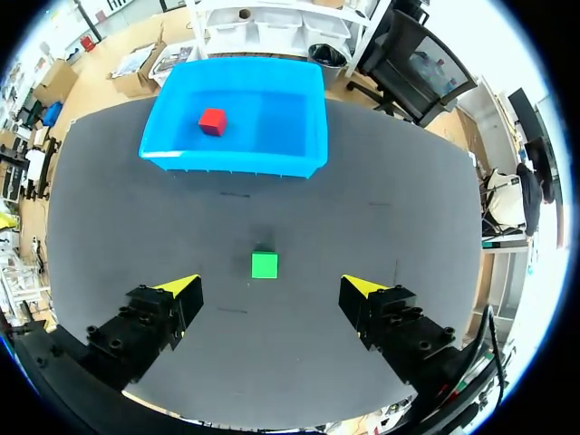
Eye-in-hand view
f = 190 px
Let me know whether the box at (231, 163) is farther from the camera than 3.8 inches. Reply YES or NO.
YES
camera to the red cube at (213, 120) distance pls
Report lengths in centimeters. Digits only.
22.9
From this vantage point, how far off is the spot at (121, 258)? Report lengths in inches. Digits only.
8.7
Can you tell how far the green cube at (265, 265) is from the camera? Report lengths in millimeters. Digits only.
215
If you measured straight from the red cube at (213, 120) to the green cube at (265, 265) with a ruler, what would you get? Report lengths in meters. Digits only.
0.199
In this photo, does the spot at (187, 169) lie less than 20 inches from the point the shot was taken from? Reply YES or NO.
YES
